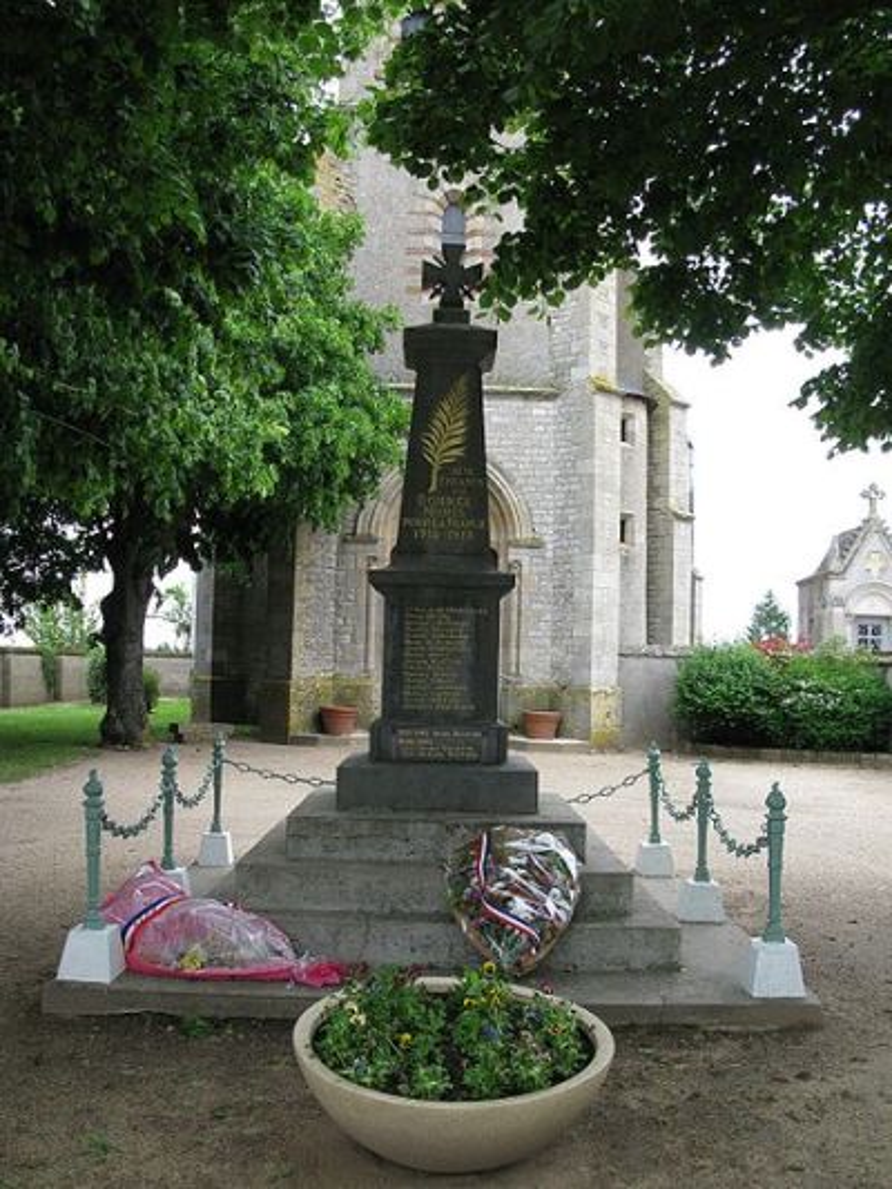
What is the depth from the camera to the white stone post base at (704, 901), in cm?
671.5
